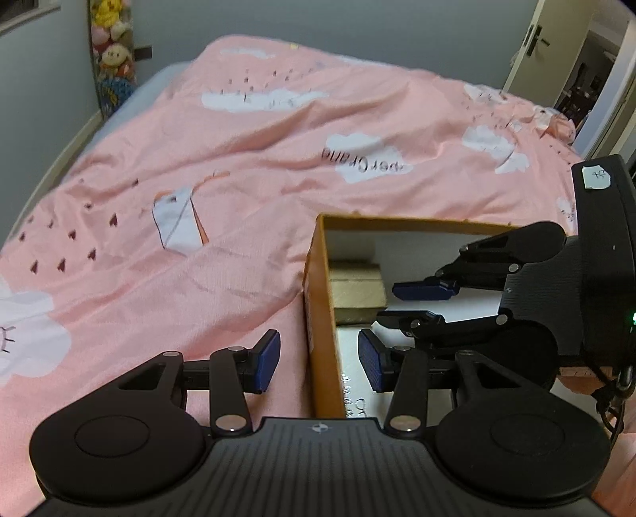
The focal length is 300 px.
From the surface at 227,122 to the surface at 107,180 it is 0.183 m.
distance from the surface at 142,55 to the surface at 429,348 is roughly 2.035 m
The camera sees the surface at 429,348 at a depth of 0.167 m.
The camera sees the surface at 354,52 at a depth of 1.425 m.
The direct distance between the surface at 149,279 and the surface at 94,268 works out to 0.088 m.
